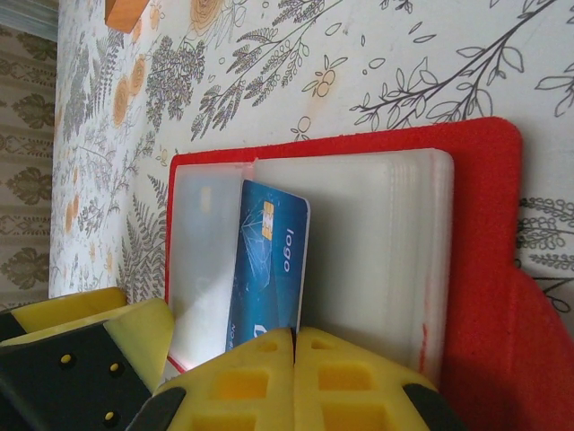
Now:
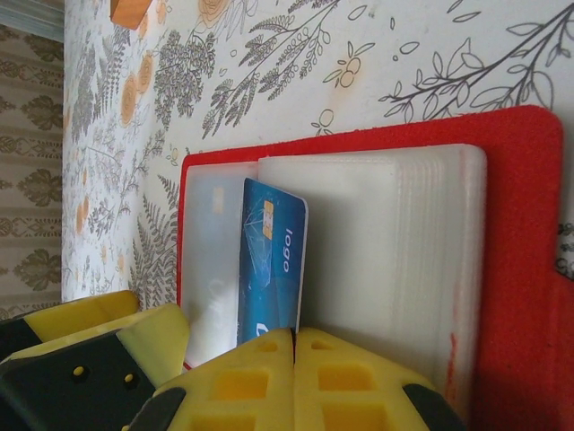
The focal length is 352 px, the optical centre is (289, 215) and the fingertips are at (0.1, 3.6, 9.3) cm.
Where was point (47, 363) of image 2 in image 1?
[36, 350]
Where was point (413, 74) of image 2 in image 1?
[379, 87]
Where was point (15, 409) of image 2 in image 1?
[6, 393]
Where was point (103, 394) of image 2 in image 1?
[90, 381]
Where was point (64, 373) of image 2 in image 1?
[52, 360]
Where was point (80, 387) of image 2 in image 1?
[67, 373]
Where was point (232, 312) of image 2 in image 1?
[218, 309]
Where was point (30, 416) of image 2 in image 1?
[20, 399]
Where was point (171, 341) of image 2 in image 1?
[156, 334]
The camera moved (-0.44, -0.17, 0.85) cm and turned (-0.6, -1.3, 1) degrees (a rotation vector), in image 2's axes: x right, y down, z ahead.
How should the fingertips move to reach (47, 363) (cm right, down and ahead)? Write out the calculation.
Match in image 1: (36, 350)
Lens distortion: small
Corrected for the turn = (36, 350) rotated by (0.6, 1.3, -1) degrees = (51, 348)
Disparity in y = 348 − 363 = -15 px
Pixels from centre = 348 − 215 = 133 px
Depth = (focal length × move down − pixels from centre × move ahead) / disparity = (352 × (-0.17) − 133 × 0.85) / (-15) = (-59.84 − 113.05) / (-15) = -172.89 / (-15) = 11.5 cm
Right of the camera ≈ -8.1 cm
Down from the camera ≈ 4.9 cm
Offset = (right, down, depth) − fingertips = (-8.1, 4.9, 11.5) − (0.1, 3.6, 9.3) = (-8.2, 1.3, 2.2) cm
Would the fingertips close on that exact spot? no
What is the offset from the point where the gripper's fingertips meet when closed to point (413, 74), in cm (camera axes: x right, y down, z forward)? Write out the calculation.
Match in image 1: (379, 87)
Lens distortion: small
Corrected for the turn = (379, 87) rotated by (0.6, 1.3, -1) degrees = (386, 80)
Disparity in x = 386 − 413 = -27 px
Pixels from centre = 386 − 289 = 97 px
Depth = (focal length × move right − pixels from centre × move ahead) / disparity = (352 × (-0.44) − 97 × 0.85) / (-27) = (-154.88 − 82.45) / (-27) = -237.33 / (-27) = 8.8 cm
Right of the camera = (x − centre x) × depth / focal length = (413 − 289) × 8.8 / 352 = 3.1 cm
Down from the camera = (y − centre y) × depth / focal length = (74 − 215) × 8.8 / 352 = -3.5 cm
Offset = (right, down, depth) − fingertips = (3.1, -3.5, 8.8) − (0.1, 3.6, 9.3) = (3.0, -7.1, -0.5) cm
Would the fingertips close on that exact spot? no
